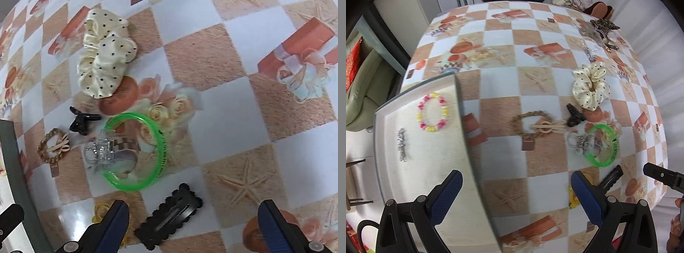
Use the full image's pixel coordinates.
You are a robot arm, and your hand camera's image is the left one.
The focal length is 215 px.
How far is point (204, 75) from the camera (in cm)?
19.3
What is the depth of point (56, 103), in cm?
24.5
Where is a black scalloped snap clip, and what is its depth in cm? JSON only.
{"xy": [169, 220], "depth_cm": 19.6}
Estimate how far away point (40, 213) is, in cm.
25.6
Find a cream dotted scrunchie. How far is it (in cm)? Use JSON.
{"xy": [104, 60], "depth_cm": 18.1}
